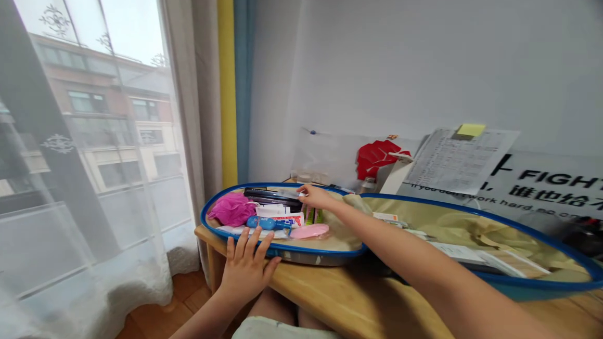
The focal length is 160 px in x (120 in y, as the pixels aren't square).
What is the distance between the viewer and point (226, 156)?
0.686 m

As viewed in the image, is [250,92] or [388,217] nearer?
[388,217]

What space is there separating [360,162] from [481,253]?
49.5 centimetres

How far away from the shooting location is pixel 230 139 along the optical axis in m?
0.660

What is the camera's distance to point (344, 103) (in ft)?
3.550

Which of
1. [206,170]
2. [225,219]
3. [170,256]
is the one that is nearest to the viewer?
[225,219]

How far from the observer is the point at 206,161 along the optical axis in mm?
631

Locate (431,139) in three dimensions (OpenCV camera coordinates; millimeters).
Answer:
(480, -152, 686)

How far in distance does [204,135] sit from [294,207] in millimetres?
483

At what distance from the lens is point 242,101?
655mm

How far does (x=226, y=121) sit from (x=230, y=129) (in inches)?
1.74

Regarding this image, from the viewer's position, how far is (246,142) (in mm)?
775

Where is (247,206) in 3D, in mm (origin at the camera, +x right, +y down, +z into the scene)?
(-150, 136, 439)

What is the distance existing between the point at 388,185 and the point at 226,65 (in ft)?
2.853

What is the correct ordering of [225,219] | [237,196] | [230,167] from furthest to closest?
[230,167] → [237,196] → [225,219]

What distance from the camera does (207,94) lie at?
1.699ft

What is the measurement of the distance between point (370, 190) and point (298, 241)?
1.760ft

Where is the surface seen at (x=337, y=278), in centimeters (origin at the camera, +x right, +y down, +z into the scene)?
(7.2, 30.3, 36.8)

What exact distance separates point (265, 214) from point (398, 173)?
0.576 metres

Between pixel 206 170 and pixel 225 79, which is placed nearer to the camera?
pixel 225 79

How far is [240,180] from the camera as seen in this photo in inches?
32.98

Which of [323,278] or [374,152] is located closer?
[323,278]

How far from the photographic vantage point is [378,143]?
76.0 cm
